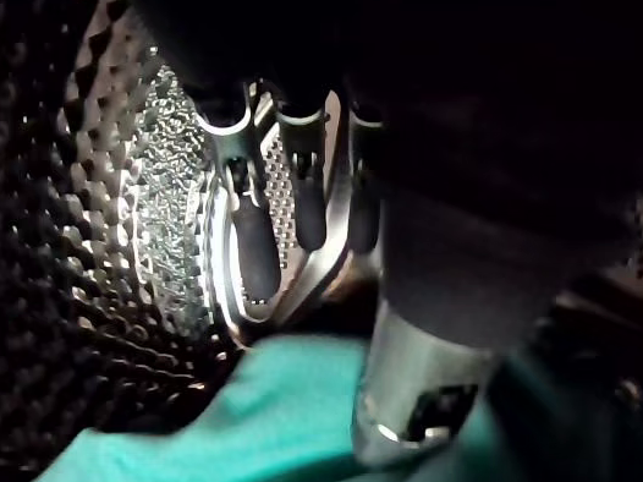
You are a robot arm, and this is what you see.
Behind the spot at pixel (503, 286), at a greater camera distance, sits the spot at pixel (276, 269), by 61 millimetres.
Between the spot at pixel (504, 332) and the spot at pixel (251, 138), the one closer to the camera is the spot at pixel (504, 332).
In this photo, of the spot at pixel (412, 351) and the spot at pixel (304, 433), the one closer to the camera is the spot at pixel (412, 351).
